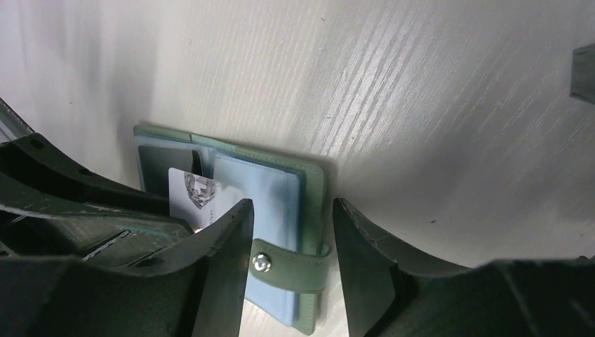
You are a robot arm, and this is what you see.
end effector to the white credit card seen at 203,199 axial (millimetres): 21
L/R of the white credit card seen at 203,199 w.r.t. gripper: left
L/R offset to the card holder seen at 296,274 (millimetres): right by 2
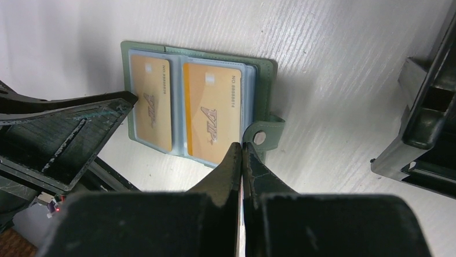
end effector to the card holder seen at 261,126 axial (millimetres): 26
L/R of the card holder seen at 261,126 w.r.t. gripper: right
